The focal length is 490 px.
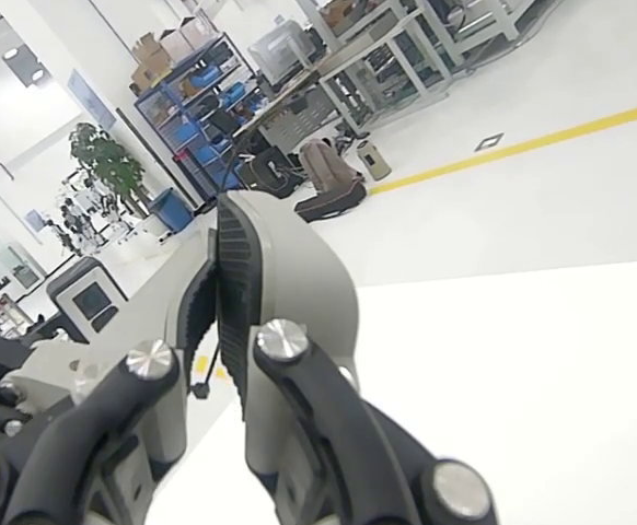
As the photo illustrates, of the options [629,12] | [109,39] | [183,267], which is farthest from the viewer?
[109,39]

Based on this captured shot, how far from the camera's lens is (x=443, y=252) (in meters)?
2.172

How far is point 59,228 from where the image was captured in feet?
20.466

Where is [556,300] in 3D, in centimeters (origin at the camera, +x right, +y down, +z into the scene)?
(21.0, 3.1, 51.3)

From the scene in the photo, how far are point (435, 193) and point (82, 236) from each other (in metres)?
5.221

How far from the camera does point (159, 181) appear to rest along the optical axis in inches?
203.79

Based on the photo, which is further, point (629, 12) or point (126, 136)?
point (126, 136)

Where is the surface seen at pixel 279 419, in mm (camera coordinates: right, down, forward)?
(-9, 30, 97)

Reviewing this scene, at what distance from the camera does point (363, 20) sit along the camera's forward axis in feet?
12.613

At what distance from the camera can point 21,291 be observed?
6.027 meters

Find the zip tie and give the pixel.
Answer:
(204, 391)

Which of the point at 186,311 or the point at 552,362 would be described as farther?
the point at 552,362

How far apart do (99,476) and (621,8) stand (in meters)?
3.685

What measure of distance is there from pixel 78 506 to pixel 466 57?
4.304m

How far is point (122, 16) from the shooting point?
4495 millimetres

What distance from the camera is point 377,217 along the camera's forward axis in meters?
2.871

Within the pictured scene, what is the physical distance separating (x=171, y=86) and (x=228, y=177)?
1.057 m

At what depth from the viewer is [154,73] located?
4448mm
